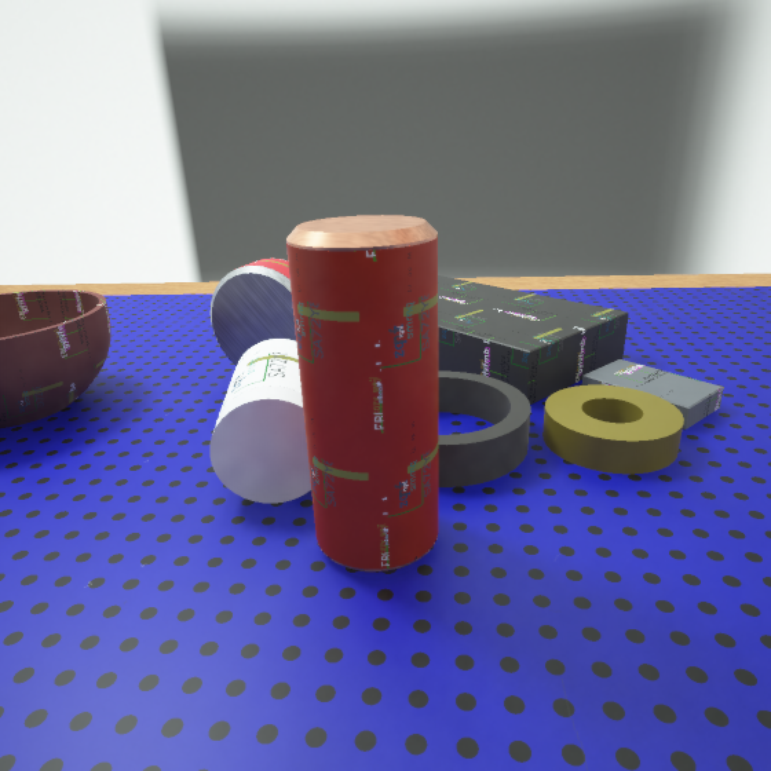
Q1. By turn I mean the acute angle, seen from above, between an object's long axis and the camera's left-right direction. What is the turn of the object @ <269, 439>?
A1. 84°

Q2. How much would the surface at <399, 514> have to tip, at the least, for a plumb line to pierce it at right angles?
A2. 90°

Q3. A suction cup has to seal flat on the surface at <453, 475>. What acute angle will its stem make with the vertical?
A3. 90°

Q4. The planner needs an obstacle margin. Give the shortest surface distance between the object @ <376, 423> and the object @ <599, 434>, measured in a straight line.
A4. 90 millimeters

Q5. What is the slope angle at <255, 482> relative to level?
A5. 90°

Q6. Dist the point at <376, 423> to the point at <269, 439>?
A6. 83 millimeters

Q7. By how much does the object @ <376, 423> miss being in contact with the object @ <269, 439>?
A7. 12 millimeters

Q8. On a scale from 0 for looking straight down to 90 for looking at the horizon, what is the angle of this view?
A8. 67°

